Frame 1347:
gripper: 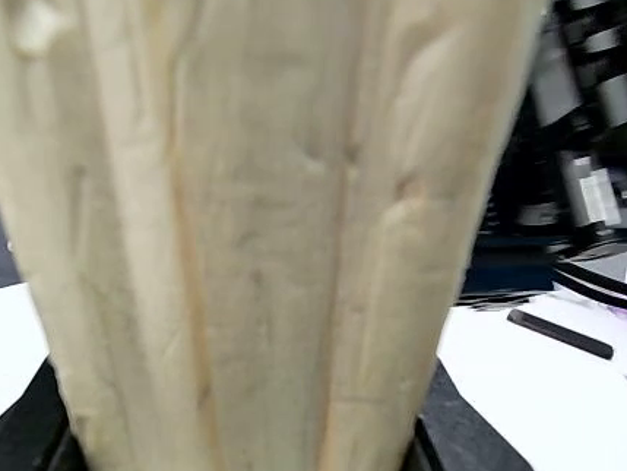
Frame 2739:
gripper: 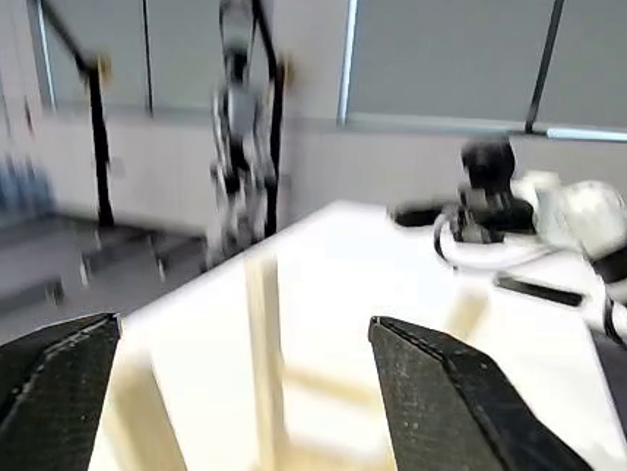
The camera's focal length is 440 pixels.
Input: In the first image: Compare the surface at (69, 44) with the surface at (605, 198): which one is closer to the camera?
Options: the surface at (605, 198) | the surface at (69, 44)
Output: the surface at (69, 44)
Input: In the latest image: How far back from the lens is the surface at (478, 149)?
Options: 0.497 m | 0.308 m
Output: 0.497 m
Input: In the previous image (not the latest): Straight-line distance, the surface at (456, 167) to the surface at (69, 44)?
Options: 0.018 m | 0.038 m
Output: 0.038 m
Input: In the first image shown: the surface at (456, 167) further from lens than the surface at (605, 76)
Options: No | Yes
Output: No
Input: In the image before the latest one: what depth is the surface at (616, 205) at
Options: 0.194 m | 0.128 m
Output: 0.128 m
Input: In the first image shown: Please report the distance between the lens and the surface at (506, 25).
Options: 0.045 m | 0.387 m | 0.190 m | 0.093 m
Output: 0.045 m
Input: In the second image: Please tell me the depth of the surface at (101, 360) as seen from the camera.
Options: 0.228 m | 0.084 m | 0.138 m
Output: 0.084 m
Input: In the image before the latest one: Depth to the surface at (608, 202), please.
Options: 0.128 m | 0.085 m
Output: 0.128 m
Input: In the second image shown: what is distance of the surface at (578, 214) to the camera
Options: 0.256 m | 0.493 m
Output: 0.493 m
